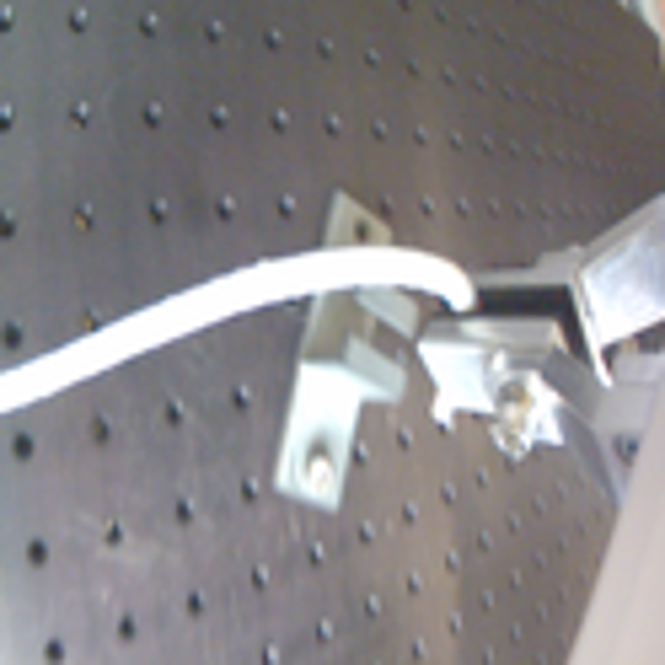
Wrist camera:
Q1. What's the depth to pixel (x=56, y=201) (millimeters)? Answer in a sentence.
A1. I'd estimate 154 mm.

Q2. Tell me the distance between pixel (x=56, y=201) and pixel (x=72, y=522). [millimeters] Tell me briefly.
A2. Close to 73 mm.

Q3. Could you estimate how far pixel (x=50, y=437) is from the camera (millimeters)? Tell me briefly.
A3. About 151 mm from the camera.

Q4. What distance separates pixel (x=147, y=651) from pixel (x=597, y=109) (millimeters)? Answer in a sentence.
A4. It's about 367 mm.

